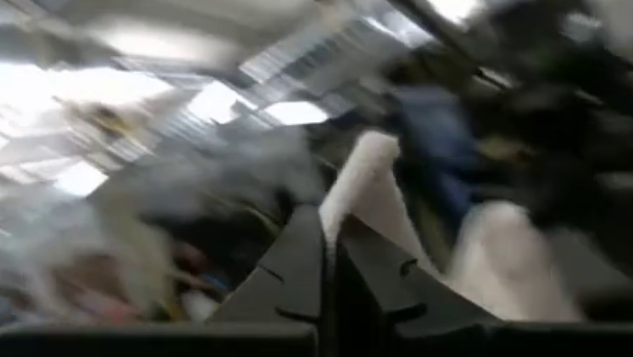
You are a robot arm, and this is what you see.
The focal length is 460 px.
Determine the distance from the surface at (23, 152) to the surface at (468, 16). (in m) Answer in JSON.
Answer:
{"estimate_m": 3.720}
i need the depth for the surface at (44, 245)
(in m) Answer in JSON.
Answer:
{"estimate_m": 3.544}
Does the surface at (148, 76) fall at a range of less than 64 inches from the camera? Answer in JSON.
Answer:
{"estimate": false}
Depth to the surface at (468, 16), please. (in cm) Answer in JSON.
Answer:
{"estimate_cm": 373.7}
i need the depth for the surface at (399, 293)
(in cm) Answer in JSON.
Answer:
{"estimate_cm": 6.7}
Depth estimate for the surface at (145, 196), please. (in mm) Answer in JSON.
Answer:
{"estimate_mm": 3899}
